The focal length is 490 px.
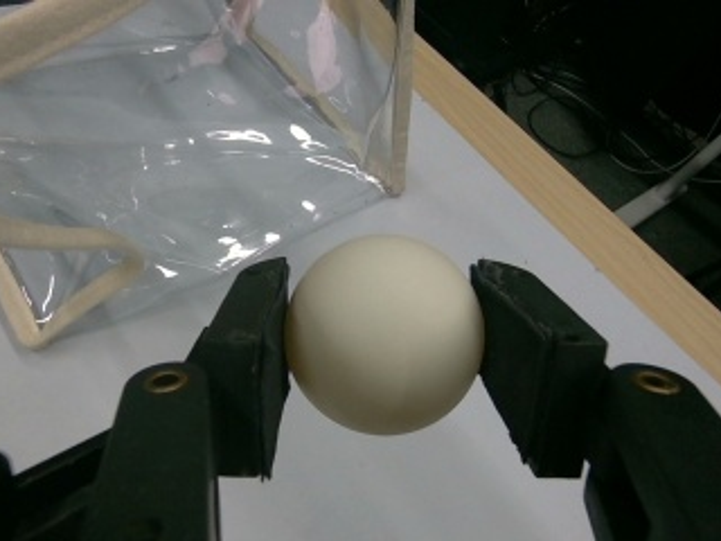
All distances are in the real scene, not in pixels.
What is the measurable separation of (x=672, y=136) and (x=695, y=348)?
1574mm

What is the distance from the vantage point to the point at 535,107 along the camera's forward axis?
5.362 feet

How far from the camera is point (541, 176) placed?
440 millimetres

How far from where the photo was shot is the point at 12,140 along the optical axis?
0.288 metres

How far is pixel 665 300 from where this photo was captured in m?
0.394

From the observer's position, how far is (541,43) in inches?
67.35

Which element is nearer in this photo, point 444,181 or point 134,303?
point 134,303

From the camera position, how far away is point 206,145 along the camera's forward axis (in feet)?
1.077

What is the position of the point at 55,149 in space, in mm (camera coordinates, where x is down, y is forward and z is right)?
(-74, 294, -189)

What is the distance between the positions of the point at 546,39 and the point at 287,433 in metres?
1.853

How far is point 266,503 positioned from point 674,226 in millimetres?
1593

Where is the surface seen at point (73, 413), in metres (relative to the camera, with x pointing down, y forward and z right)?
(0.066, 0.219, -0.132)

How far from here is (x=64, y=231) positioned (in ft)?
0.555

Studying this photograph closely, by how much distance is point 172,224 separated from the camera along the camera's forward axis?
0.942 ft

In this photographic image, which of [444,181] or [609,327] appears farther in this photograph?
[444,181]

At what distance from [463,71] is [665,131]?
0.724 metres

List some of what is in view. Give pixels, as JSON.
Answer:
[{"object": "smooth cream ball", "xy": [384, 334]}, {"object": "clear plastic bag", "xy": [145, 145]}]

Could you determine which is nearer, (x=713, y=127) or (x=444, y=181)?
(x=444, y=181)
